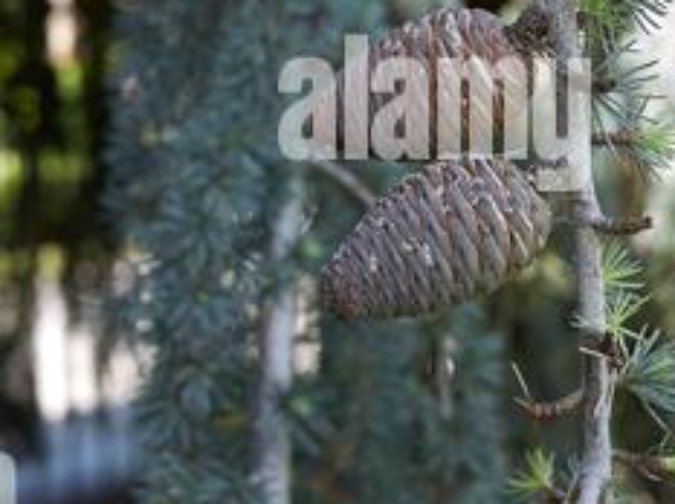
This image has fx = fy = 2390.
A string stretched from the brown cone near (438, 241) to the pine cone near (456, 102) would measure 5 centimetres.
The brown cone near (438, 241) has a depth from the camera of 72 centimetres.
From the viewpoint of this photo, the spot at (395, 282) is 73 centimetres away.
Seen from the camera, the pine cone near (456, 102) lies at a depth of 75 centimetres.
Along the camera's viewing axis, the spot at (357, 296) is 73 centimetres out.
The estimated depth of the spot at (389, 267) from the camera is 73 centimetres.
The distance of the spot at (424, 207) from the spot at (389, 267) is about 2 centimetres.
